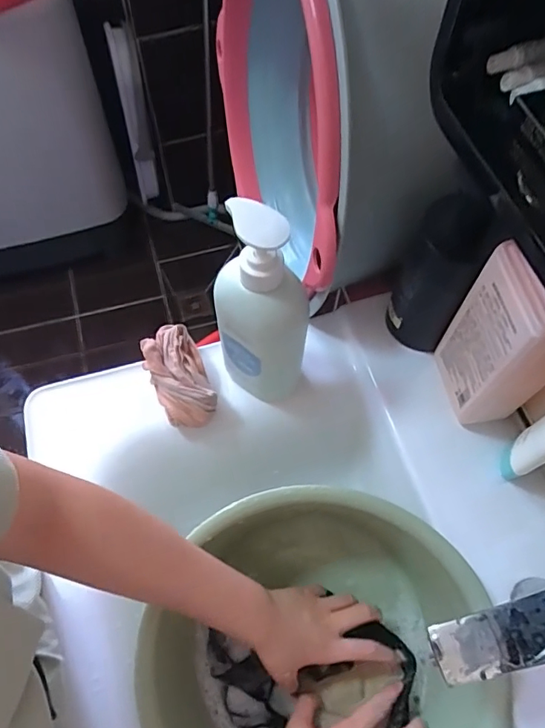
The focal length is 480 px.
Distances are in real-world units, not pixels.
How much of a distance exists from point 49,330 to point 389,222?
1469 mm

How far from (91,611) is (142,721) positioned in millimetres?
105

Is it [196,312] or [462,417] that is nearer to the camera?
[462,417]

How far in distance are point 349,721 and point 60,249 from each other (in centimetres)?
165.3

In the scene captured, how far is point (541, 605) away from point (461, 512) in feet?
0.59

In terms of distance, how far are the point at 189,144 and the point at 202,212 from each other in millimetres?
239

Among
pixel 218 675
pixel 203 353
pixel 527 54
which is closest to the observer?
pixel 527 54

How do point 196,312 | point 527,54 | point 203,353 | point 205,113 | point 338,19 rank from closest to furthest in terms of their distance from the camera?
point 527,54 < point 338,19 < point 203,353 < point 205,113 < point 196,312

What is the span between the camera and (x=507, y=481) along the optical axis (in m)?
0.47

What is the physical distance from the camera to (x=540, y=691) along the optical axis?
388 millimetres

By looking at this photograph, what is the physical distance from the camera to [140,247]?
5.711ft

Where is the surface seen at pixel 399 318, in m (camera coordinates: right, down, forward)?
(0.131, -0.046, 0.517)

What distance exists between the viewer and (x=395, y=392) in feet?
1.73

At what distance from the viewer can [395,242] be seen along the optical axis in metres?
0.52

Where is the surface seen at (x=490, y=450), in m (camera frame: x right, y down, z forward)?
(0.216, 0.087, 0.487)

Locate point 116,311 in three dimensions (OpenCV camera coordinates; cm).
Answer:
(-55.8, -18.3, 169.9)

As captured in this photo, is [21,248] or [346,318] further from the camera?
[21,248]

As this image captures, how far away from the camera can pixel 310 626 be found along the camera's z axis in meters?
0.42

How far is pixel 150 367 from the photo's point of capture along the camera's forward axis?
497 mm

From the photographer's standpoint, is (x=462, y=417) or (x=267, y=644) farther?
(x=462, y=417)

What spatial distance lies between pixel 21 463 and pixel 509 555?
0.44m

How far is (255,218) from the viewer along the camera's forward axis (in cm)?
35.6

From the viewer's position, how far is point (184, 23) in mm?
1442
